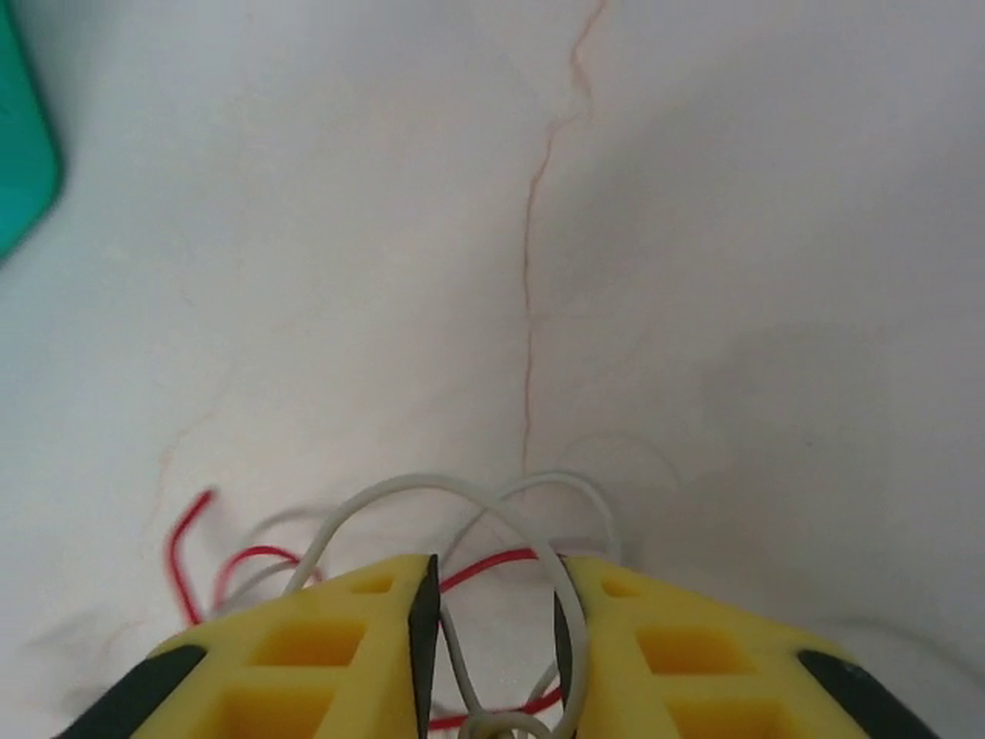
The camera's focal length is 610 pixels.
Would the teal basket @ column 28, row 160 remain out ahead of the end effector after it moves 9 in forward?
no
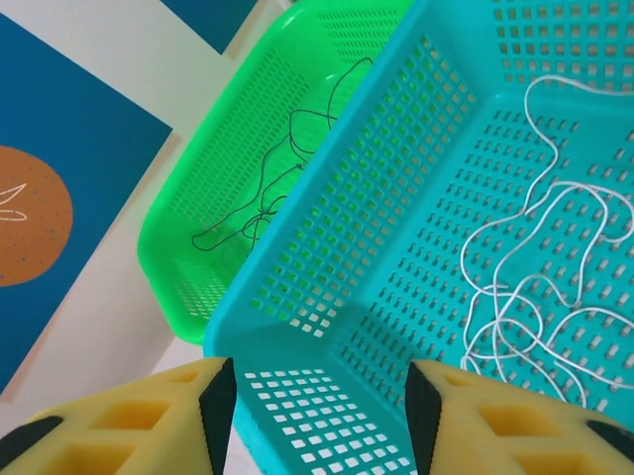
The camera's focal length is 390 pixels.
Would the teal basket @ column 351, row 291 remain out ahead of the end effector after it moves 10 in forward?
no
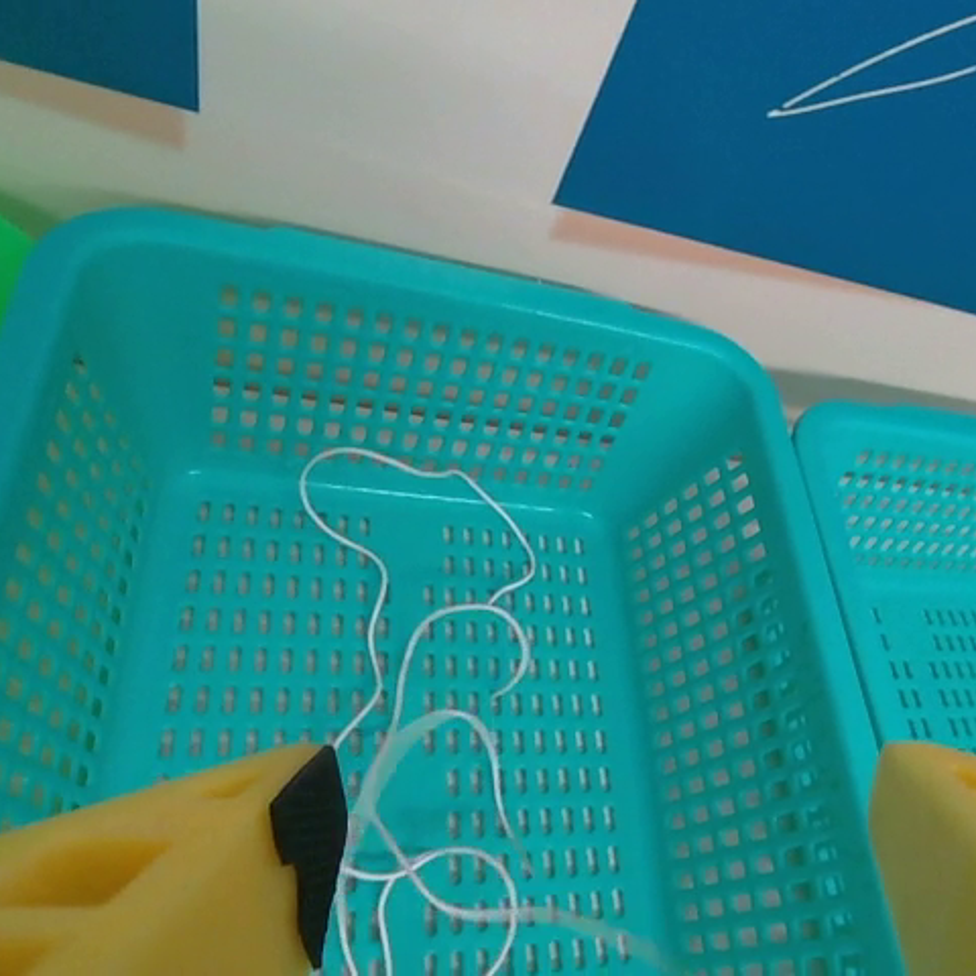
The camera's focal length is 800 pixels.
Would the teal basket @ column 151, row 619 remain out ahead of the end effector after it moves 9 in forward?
no
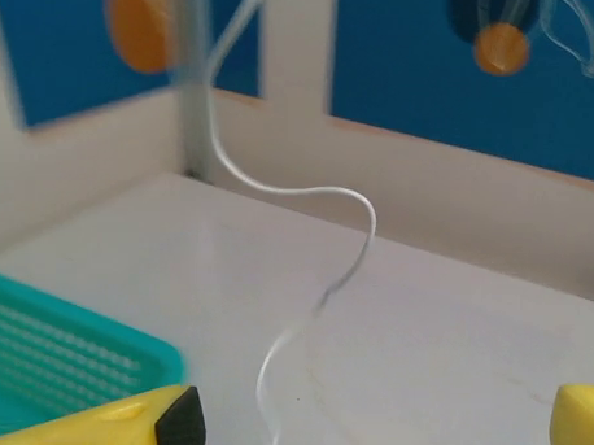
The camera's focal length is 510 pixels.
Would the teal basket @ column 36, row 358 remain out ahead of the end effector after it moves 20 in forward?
no
